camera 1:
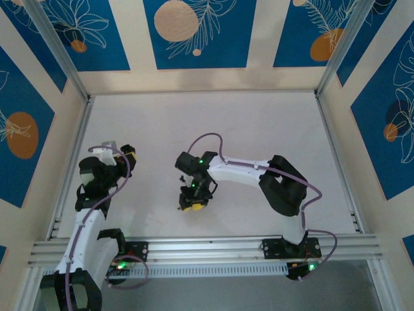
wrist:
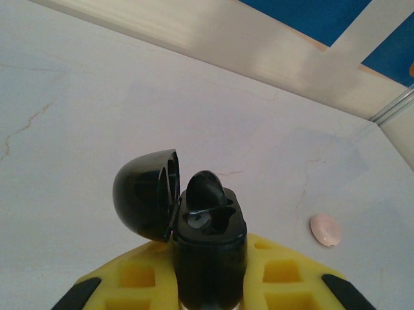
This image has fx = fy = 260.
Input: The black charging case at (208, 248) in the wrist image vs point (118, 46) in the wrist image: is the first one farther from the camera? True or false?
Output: False.
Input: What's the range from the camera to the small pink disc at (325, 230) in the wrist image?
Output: It's 36.3 cm away.
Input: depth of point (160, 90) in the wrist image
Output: 41.6 cm from the camera.
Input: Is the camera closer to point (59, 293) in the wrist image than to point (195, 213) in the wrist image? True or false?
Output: False.
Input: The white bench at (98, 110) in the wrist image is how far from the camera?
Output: 33.0 cm or so.
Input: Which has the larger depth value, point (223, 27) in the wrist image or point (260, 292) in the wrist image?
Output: Point (223, 27) in the wrist image is more distant.
